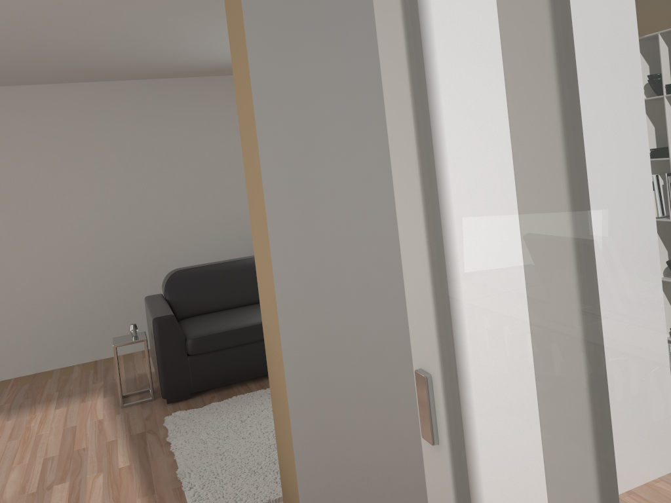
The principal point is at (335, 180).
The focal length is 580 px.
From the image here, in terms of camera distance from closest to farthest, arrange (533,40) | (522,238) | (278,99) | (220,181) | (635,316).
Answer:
(635,316)
(533,40)
(522,238)
(278,99)
(220,181)

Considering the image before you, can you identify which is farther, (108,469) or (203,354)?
(203,354)

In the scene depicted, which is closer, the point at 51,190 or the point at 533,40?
the point at 533,40

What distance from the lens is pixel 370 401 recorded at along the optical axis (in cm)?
212

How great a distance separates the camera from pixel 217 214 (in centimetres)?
590

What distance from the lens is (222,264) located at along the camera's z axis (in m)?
5.05

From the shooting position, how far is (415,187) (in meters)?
1.22

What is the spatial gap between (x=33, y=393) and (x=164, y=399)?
1295 millimetres

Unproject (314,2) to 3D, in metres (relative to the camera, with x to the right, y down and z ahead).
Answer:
(-0.07, -0.64, 2.06)

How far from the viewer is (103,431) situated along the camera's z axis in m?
3.85

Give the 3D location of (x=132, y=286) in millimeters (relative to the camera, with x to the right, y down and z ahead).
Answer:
(-1965, 1031, 5588)

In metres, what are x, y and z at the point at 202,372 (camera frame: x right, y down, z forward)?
(-0.97, 1.41, 4.23)

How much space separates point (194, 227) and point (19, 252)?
157 cm

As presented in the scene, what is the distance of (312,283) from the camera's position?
2042 mm

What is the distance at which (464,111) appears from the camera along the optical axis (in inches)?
41.8

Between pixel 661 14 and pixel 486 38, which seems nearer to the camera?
pixel 661 14

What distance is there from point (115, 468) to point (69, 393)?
1.59m

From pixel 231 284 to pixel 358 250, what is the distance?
3062 mm

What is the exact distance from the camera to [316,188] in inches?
80.9

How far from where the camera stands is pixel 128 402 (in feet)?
14.1

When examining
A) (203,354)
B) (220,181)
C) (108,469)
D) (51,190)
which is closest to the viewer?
(108,469)

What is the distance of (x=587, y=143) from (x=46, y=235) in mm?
5454

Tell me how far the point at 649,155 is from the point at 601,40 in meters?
0.16
